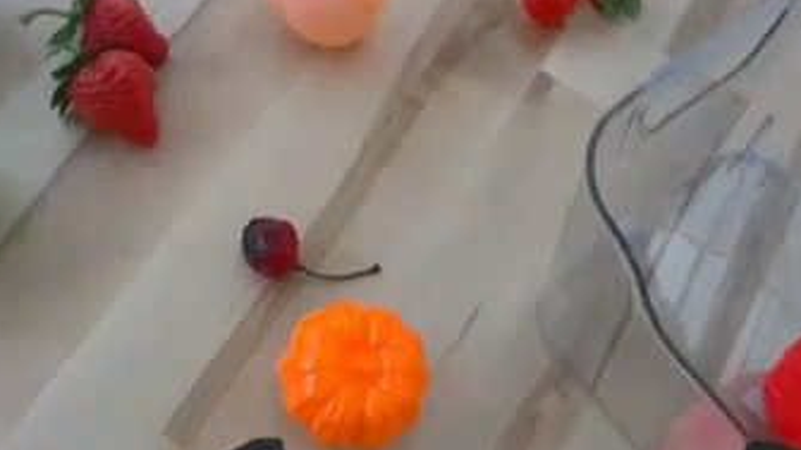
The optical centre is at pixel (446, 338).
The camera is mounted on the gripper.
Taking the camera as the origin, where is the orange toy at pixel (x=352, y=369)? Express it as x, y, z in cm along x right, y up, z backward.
[-3.1, -1.0, -25.8]

